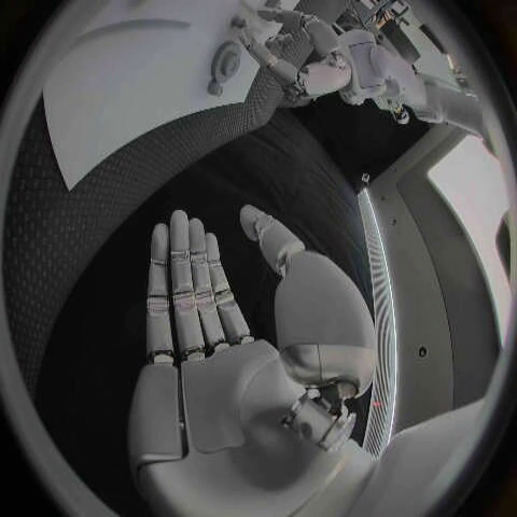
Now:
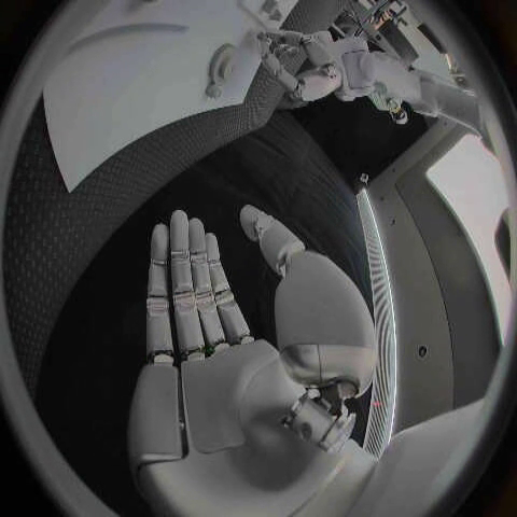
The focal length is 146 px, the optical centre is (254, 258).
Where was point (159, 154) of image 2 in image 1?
[160, 153]
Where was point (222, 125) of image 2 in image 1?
[223, 124]
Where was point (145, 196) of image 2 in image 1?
[146, 195]
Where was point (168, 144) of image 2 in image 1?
[169, 143]
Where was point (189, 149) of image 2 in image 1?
[189, 147]
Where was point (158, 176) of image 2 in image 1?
[159, 174]
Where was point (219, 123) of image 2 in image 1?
[220, 121]
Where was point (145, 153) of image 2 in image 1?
[146, 151]
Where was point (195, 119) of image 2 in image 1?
[196, 117]
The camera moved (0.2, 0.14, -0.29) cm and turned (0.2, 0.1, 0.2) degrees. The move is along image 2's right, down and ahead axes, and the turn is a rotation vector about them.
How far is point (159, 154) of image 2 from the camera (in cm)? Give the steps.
Same point in image 1: (160, 153)
Lens distortion: too large to triangulate
Depth: about 18.7 cm
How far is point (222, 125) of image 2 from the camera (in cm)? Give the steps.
Same point in image 1: (223, 124)
Lens distortion: too large to triangulate
Depth: about 31.1 cm
